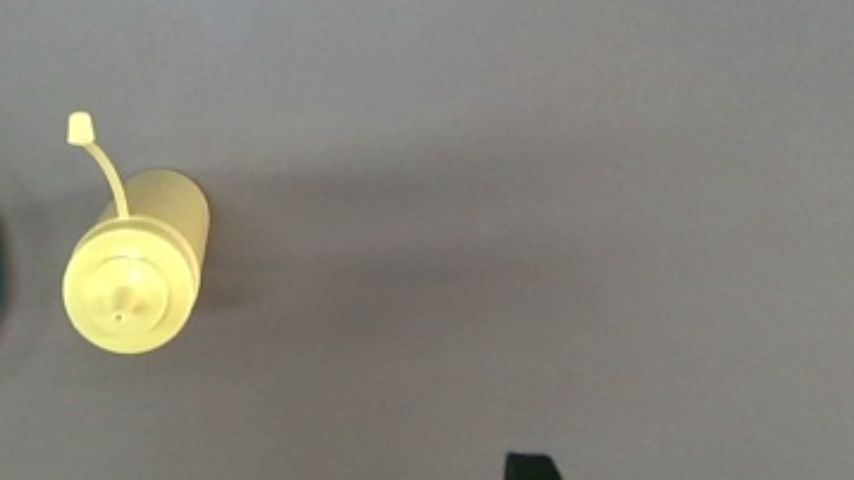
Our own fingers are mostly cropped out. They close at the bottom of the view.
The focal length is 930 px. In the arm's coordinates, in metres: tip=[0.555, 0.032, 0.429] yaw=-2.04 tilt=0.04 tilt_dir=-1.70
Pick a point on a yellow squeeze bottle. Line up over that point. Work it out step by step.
Yellow squeeze bottle: at (134, 268)
Spot straight below the gripper: (255, 165)
Gap right in the image ≈ -0.054 m
Gap up in the image ≈ -0.024 m
Image right, in the arm's axes = (cos(yaw), sin(yaw)) = (cos(-2.04), sin(-2.04)) = (-0.452, -0.892)
Image up, in the arm's axes = (-sin(yaw), cos(yaw)) = (0.892, -0.452)
Move = gap right × image right + gap up × image up = -0.054 × (-0.452, -0.892) + (-0.024) × (0.892, -0.452) = (0.003, 0.059) m
New position = tip + move = (0.555, 0.032) + (0.003, 0.059) = (0.558, 0.091) m
Length of the move = √(0.003² + 0.059²) = 0.059 m
Already lined up (within 0.02 m)? 0.059 ≥ 0.02, so no
